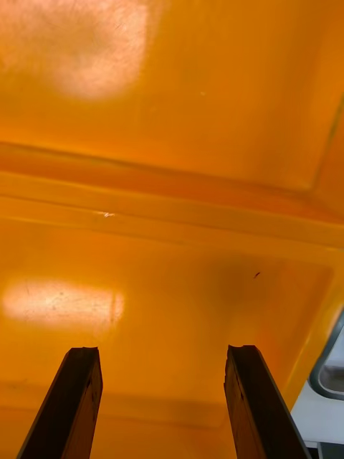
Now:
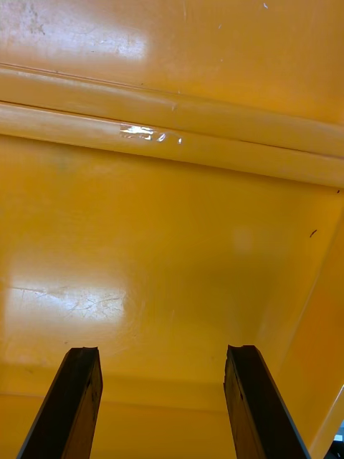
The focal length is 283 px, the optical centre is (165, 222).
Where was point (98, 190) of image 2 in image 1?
[65, 241]
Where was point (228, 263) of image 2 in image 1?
[181, 300]
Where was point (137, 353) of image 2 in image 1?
[106, 375]
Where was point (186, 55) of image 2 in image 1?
[134, 134]
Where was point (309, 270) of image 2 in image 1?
[254, 306]
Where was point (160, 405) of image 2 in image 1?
[129, 419]
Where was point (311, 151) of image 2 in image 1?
[223, 230]
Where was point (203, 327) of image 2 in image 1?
[162, 353]
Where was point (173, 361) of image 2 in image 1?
[138, 381]
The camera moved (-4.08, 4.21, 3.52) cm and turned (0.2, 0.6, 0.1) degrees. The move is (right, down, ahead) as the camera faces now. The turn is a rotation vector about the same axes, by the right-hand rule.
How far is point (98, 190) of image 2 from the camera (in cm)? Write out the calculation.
In image 1: (65, 241)
Lens distortion: small
With the camera's turn undone = (65, 241) rotated by (-0.2, -0.6, -0.1) degrees = (62, 242)
Parallax in y = 242 - 190 = 52 px
Pixels from centre = 242 - 222 = 20 px
Depth = (focal length * move down - pixels from centre * move ahead) / parallax = (283 * 4.21 - 20 * 3.52) / 52 = (1191.43 - 70.4) / 52 = 1121.03 / 52 = 21.6 cm
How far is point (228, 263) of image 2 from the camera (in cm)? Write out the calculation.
In image 1: (181, 300)
Lens distortion: small
With the camera's turn undone = (181, 300) rotated by (-0.2, -0.6, -0.1) degrees = (178, 301)
Parallax in x = 178 - 228 = -50 px
Pixels from centre = 178 - 165 = 13 px
Depth = (focal length * move right - pixels from centre * move ahead) / parallax = (283 * (-4.08) - 13 * 3.52) / (-50) = (-1154.64 - 45.76) / (-50) = -1200.4 / (-50) = 24.0 cm
